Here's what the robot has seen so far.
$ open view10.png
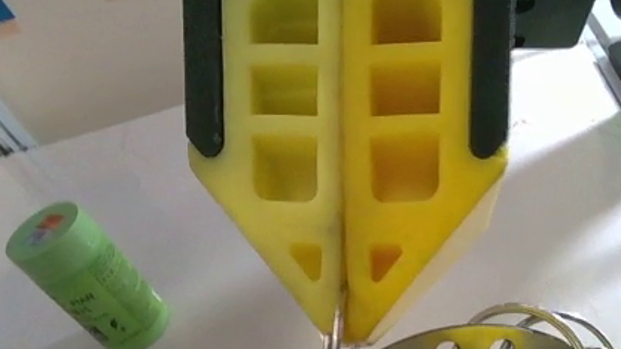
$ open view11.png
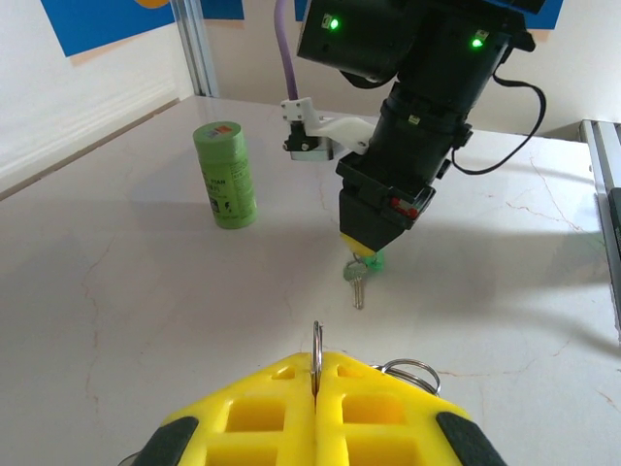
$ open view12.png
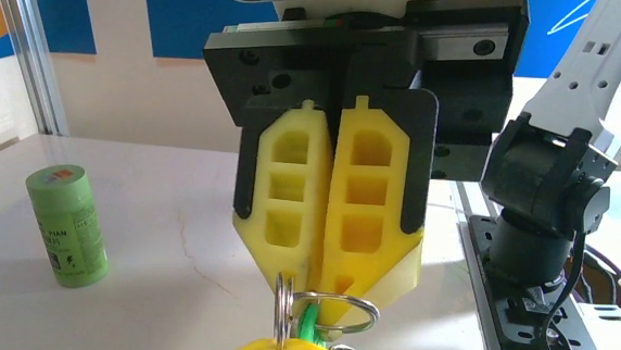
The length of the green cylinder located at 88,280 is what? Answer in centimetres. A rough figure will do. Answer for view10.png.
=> 12 cm.
